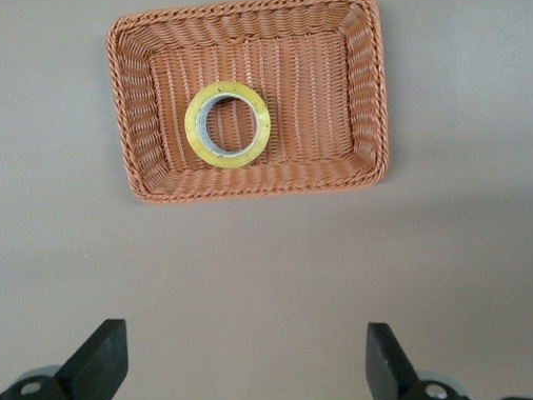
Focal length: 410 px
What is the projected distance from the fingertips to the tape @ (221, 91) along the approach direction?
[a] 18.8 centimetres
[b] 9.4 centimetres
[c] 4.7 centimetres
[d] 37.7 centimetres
[d] 37.7 centimetres
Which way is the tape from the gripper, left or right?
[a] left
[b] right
[a] left
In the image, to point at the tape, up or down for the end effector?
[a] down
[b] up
[b] up
